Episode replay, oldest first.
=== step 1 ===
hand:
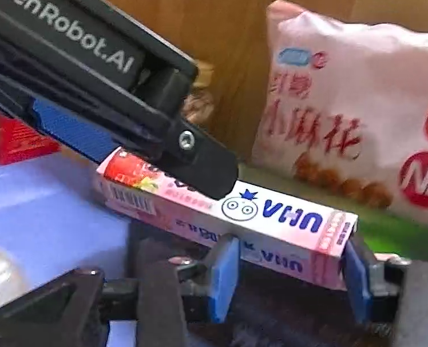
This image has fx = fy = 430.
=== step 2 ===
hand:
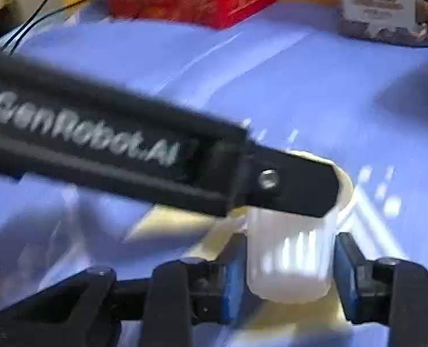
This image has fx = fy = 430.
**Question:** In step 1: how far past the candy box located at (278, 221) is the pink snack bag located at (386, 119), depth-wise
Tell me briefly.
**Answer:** Looks like 16.3cm.

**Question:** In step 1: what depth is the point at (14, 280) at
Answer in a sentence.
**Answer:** Its depth is about 22.0cm.

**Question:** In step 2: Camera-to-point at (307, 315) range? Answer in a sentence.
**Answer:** The depth is 14.9cm.

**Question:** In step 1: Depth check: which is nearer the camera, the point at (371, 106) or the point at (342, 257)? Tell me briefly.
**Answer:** Going with the point at (342, 257).

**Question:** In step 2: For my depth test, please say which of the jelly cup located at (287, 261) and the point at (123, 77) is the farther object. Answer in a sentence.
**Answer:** The point at (123, 77), it's more distant.

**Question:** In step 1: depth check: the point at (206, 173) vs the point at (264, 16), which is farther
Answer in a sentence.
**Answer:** The point at (264, 16) is further away.

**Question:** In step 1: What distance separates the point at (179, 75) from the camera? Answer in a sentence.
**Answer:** It's roughly 11.1cm from the lens.

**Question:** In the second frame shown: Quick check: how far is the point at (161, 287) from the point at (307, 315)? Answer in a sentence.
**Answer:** My estimate is 8.2cm.

